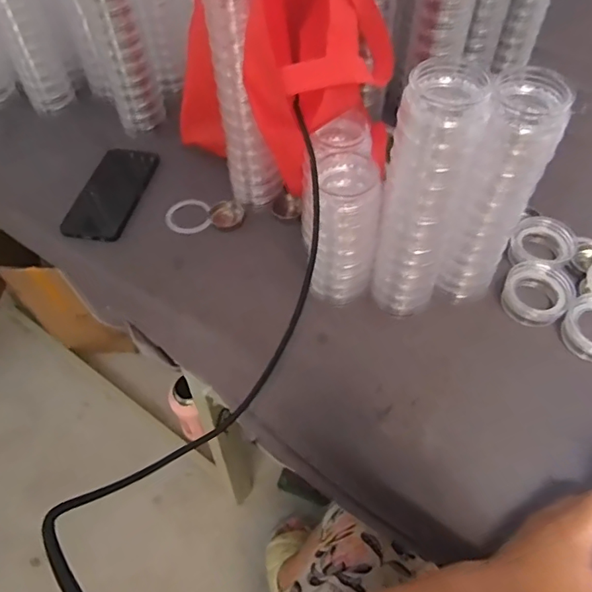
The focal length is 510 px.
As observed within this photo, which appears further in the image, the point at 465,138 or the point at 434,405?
the point at 434,405

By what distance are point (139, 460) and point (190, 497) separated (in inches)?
5.69

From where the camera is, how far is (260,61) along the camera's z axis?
45.1 centimetres

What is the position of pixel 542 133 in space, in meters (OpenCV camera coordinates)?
(0.197, -0.130, 0.413)

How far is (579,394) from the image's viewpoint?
499 mm

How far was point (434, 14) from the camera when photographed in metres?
0.591

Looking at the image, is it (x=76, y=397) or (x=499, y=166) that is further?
(x=76, y=397)

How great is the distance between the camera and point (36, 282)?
3.542ft

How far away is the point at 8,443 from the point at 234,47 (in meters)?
1.127

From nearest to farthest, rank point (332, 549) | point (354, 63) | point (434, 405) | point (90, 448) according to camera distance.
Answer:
point (354, 63)
point (434, 405)
point (332, 549)
point (90, 448)

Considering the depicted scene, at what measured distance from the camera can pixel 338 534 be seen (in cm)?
59.3

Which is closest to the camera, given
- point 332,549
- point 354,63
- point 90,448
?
point 354,63

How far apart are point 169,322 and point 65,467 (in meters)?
0.797

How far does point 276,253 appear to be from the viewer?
614mm

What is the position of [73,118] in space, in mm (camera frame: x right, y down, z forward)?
(-350, -279, 795)

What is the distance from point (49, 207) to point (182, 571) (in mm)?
827

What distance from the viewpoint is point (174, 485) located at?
1.118 meters

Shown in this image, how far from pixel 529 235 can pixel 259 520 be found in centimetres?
84.0

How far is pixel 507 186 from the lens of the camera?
0.446 metres

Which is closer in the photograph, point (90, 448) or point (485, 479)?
point (485, 479)

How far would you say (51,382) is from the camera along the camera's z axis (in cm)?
127.7

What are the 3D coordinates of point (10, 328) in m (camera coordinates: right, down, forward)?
(-0.789, 0.090, 1.388)

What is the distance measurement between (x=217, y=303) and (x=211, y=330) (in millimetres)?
36
